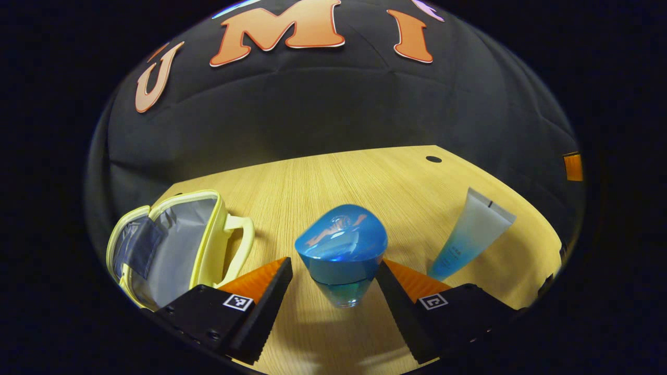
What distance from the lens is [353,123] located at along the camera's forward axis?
471 mm

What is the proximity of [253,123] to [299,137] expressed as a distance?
15.3 cm

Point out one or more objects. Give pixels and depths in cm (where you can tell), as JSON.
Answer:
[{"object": "clear-to-blue tube", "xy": [471, 234]}, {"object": "blue-capped bottle", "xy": [341, 250], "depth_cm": 8.0}, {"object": "wooden table", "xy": [344, 177], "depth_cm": 39.4}]

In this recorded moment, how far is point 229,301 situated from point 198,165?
1.967 ft

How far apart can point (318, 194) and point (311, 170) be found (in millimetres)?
125

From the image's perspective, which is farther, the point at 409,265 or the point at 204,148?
the point at 204,148

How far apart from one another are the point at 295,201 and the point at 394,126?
426mm

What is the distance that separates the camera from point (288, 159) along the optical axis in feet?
1.697

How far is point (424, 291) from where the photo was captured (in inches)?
2.90

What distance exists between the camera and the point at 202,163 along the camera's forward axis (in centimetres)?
44.5

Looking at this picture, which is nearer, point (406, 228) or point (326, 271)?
point (326, 271)

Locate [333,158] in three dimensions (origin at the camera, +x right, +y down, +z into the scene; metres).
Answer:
(0.001, -0.111, 0.492)

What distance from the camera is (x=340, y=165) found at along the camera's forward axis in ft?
1.464

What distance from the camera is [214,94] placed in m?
0.309

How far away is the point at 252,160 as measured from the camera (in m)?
0.491

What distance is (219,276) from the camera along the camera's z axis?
0.479ft

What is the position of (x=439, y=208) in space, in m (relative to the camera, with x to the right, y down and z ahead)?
(0.203, 0.037, 0.270)

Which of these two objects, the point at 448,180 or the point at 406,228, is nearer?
the point at 406,228
